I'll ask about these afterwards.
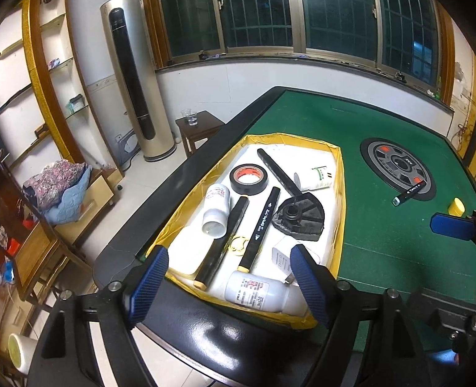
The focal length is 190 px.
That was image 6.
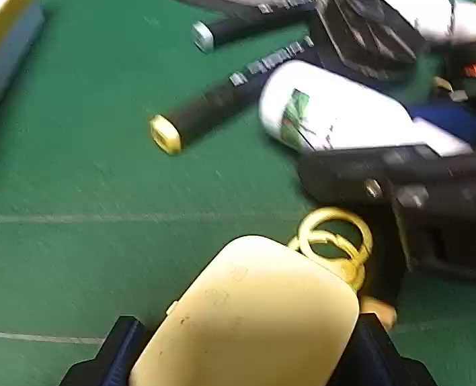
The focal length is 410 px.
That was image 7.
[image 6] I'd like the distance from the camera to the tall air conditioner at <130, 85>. 116.1 cm from the camera.
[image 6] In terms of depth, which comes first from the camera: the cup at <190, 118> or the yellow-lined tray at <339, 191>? Pretty sure it's the yellow-lined tray.
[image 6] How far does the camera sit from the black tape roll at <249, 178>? About 29.3 cm.
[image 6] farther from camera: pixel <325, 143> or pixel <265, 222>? Pixel <325, 143> is further away.
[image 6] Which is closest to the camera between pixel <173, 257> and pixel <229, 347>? I'd say pixel <229, 347>.
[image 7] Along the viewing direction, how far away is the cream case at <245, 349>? It's roughly 9.8 cm from the lens.
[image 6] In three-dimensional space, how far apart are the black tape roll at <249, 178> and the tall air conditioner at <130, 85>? The distance is about 149.1 cm.
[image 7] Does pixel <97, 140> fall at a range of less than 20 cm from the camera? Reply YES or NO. YES
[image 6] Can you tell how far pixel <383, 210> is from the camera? Around 22.4 cm.
